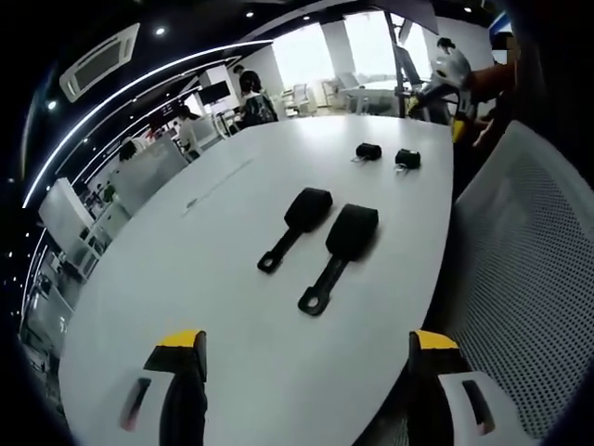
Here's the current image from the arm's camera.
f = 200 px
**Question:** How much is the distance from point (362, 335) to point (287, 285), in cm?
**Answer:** 11.0 centimeters

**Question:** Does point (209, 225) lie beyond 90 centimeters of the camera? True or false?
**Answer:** false

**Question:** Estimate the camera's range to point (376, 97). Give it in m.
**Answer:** 1.752 meters

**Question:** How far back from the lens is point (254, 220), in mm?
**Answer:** 347 millimeters

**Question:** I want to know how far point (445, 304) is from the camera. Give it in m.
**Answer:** 0.177 meters

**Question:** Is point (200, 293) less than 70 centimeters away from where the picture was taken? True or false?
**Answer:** true

